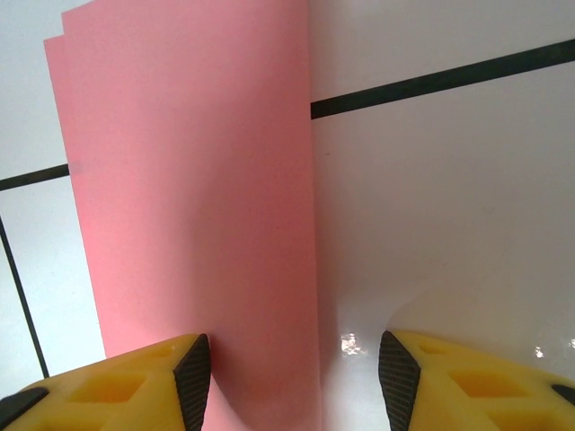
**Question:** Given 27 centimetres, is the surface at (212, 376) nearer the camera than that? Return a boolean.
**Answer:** True

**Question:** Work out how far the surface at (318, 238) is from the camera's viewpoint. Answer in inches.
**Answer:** About 3.6 inches

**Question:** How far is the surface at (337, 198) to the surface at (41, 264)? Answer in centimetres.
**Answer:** About 11.8 centimetres

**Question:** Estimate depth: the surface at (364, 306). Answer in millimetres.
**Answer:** About 91 millimetres

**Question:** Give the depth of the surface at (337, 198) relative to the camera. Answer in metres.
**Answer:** About 0.088 metres

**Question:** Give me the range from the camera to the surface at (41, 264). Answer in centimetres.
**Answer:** About 13.4 centimetres

